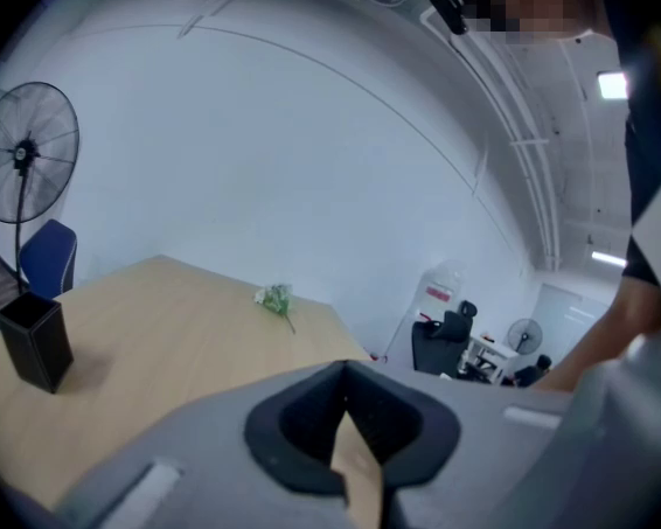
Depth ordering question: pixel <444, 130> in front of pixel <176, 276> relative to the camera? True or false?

false

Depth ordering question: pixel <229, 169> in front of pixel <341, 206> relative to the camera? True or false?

true

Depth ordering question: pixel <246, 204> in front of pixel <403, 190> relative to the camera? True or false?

true

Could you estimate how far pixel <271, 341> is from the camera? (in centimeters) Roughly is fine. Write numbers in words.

fifty-two centimetres

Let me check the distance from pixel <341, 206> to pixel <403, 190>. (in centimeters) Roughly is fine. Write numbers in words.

forty-nine centimetres

